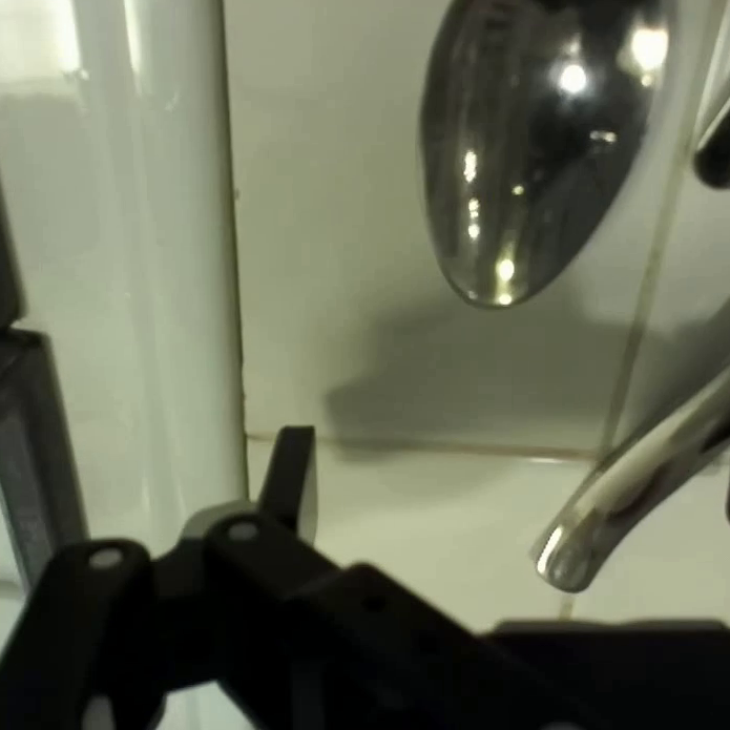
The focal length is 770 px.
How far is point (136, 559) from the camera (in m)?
0.107
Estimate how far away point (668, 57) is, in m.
0.125
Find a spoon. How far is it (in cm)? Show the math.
Location: (545, 132)
Endpoints: (420, 112), (637, 151)
Size in pixels = sqrt((637 - 420)^2 + (151 - 112)^2) = 220 px
Physical size: about 3.4 cm
Distance = focal length * physical size / size in pixels = 770 * 3.4 / 220 = 11.9 cm
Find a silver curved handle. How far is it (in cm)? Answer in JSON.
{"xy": [650, 468], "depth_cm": 15.8}
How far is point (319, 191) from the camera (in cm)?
14.1
